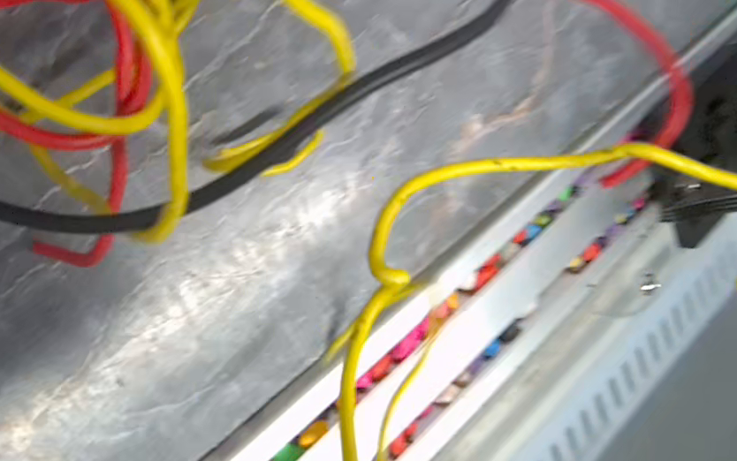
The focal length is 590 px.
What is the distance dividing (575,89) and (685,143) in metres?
0.075

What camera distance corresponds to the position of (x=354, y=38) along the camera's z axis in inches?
7.61

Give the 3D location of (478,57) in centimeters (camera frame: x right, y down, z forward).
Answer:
(4.1, -6.0, 22.2)

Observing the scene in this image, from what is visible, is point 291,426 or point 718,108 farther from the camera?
point 718,108

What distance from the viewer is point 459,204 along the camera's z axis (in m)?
0.226

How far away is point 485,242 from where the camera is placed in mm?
239

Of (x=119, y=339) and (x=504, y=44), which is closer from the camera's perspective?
(x=119, y=339)

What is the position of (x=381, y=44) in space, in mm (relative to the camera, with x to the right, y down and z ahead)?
(4, -58, 199)

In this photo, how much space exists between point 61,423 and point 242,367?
5.2 cm

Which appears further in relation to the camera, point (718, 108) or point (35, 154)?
point (718, 108)

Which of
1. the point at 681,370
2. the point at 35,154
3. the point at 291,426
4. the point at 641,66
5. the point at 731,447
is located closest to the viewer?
the point at 35,154

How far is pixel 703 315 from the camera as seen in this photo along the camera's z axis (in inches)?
12.76

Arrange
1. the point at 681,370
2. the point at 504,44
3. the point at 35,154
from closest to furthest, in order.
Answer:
the point at 35,154 → the point at 504,44 → the point at 681,370

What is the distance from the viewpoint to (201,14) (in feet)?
0.547

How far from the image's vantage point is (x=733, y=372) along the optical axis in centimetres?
34.7

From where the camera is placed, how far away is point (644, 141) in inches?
10.88

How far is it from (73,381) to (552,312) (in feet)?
0.626

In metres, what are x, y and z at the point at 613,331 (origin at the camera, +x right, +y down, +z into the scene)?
(0.115, 0.044, 0.284)

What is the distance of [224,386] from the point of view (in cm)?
18.4

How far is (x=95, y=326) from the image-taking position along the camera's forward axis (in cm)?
16.2

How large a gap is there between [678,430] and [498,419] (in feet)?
0.448

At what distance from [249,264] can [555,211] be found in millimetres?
142

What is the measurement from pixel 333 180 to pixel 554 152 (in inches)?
4.12
